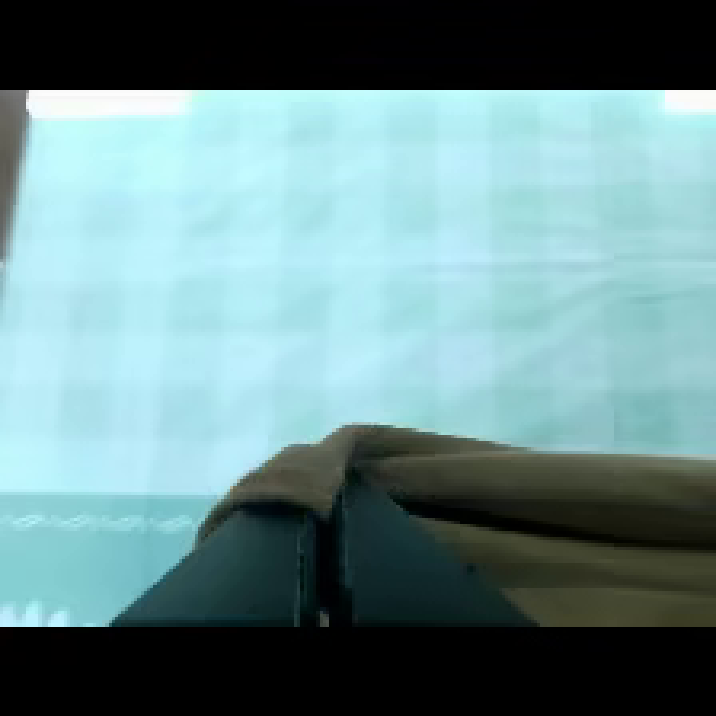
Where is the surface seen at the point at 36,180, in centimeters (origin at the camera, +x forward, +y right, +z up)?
(58.2, -22.5, 14.4)

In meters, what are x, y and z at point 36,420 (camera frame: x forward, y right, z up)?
(0.534, -0.206, -0.035)

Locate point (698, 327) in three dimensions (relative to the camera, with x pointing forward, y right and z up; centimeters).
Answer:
(52.5, 25.0, 2.9)

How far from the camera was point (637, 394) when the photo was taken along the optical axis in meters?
0.506

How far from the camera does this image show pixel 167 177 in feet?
1.878

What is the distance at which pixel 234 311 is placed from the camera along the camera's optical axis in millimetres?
542

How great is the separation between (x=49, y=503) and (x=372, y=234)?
11.40 inches

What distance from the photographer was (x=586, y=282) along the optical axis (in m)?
0.539

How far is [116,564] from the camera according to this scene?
50.5cm

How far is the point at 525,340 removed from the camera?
0.533 meters

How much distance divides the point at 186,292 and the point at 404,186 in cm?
17.3

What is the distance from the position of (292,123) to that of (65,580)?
0.362m

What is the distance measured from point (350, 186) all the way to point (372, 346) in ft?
0.399

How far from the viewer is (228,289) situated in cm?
54.6

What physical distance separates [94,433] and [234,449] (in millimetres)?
99

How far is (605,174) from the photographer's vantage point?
0.543 metres

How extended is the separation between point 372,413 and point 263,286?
0.394 ft

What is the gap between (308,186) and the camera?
560mm
